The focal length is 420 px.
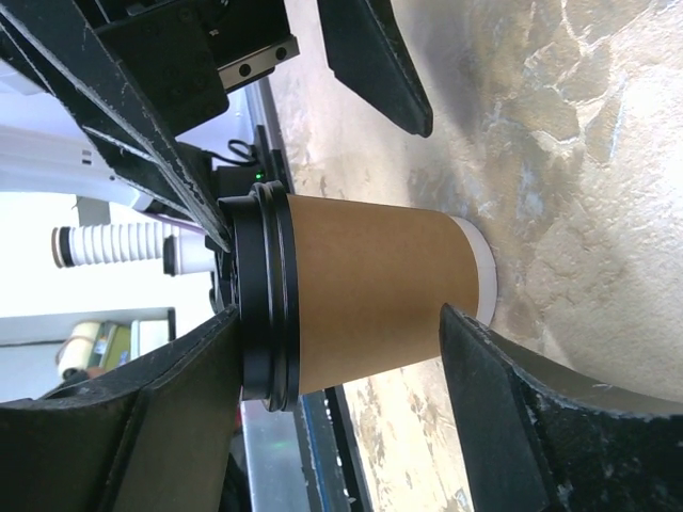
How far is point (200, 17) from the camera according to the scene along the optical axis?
177 mm

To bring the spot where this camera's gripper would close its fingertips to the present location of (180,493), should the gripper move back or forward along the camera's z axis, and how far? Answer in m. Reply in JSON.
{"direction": "back", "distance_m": 0.066}

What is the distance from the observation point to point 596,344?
0.432ft

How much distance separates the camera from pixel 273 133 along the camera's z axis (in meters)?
0.55

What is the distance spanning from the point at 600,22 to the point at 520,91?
34 mm

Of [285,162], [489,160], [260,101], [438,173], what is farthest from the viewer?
[260,101]

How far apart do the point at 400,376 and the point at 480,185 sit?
0.13m

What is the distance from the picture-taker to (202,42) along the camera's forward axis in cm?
17.1

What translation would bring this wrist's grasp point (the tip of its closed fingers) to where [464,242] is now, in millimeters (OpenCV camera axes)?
(48, -26, 22)

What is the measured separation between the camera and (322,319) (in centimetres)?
13.6

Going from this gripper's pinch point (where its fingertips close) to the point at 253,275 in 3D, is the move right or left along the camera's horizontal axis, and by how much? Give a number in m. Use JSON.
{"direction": "left", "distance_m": 0.029}

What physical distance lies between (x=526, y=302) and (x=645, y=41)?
3.50 inches

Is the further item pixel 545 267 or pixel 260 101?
pixel 260 101

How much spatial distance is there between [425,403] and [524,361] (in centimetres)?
14.8

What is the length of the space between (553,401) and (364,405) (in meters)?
0.26

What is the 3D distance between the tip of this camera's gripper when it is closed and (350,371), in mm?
22

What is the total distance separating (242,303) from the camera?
0.430ft

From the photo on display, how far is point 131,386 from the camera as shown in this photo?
75mm

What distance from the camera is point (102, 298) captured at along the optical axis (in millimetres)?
2493

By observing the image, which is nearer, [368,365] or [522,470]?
[522,470]

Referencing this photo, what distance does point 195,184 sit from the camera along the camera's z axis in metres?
0.14

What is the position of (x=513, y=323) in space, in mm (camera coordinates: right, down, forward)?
(64, 24, 164)

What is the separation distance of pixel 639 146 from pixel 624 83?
0.02 meters

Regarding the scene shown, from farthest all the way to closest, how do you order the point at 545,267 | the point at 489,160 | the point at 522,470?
1. the point at 489,160
2. the point at 545,267
3. the point at 522,470

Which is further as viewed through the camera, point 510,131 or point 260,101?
point 260,101

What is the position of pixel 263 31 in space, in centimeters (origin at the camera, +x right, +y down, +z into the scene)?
(-4.1, -10.9, 19.7)

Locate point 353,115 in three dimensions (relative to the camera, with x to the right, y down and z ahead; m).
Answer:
(0.003, -0.106, 0.303)
